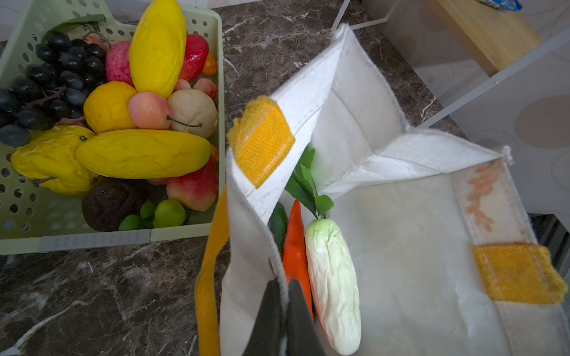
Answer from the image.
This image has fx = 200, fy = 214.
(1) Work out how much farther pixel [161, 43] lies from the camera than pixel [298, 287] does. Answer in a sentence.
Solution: Depth difference is 143 mm.
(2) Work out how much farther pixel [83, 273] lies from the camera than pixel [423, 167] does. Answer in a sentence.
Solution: Depth difference is 78 mm.
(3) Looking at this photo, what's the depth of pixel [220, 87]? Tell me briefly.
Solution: Approximately 251 mm.
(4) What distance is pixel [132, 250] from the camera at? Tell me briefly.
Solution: Roughly 243 mm.
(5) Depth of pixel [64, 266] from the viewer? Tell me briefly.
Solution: Roughly 224 mm.
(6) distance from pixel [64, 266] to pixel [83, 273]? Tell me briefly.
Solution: Around 21 mm.
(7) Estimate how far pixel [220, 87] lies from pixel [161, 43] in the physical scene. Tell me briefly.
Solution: Best guess: 74 mm.
